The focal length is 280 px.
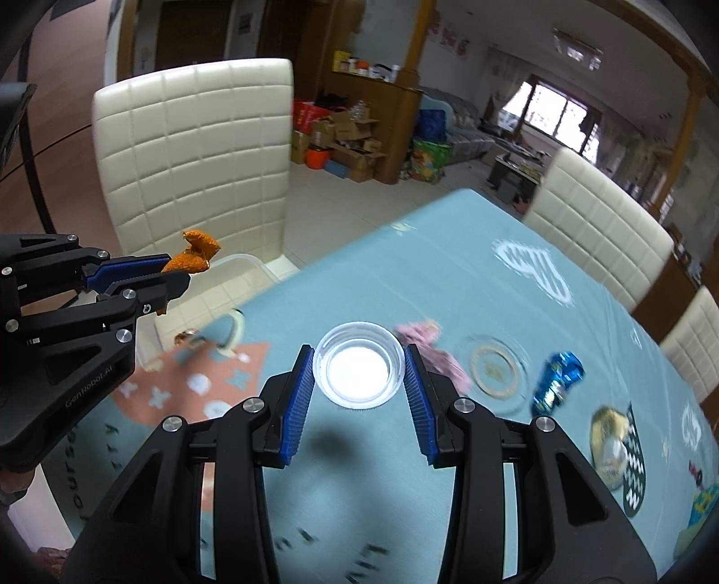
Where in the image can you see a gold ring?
[494, 372]

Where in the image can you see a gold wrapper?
(606, 426)

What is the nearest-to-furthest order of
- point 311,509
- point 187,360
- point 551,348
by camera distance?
1. point 311,509
2. point 187,360
3. point 551,348

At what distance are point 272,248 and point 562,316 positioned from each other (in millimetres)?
646

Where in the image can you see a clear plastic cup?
(358, 370)

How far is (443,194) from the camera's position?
2359mm

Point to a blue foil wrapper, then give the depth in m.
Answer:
(557, 381), 0.203 m

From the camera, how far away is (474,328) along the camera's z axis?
26.7 centimetres

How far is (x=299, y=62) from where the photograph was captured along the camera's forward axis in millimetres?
1950

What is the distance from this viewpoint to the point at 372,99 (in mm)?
1878

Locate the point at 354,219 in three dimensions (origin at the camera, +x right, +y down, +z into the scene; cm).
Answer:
(-2.5, -44.6, 176.0)

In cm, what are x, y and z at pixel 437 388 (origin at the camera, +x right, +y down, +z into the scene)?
(2.6, 3.3, 8.5)

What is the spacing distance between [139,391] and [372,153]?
223.0 centimetres

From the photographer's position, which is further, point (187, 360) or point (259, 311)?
point (259, 311)

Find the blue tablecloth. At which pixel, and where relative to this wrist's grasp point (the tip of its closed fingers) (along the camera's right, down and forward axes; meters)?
[360, 287], offset (0.000, -0.038, 0.146)

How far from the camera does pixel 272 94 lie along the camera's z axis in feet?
1.36

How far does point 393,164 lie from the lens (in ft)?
7.03

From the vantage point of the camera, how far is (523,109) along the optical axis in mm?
3871

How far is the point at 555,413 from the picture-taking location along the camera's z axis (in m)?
0.21

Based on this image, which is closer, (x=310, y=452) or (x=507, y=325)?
(x=310, y=452)

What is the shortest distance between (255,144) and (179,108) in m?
0.18

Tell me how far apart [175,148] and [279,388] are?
0.48 m
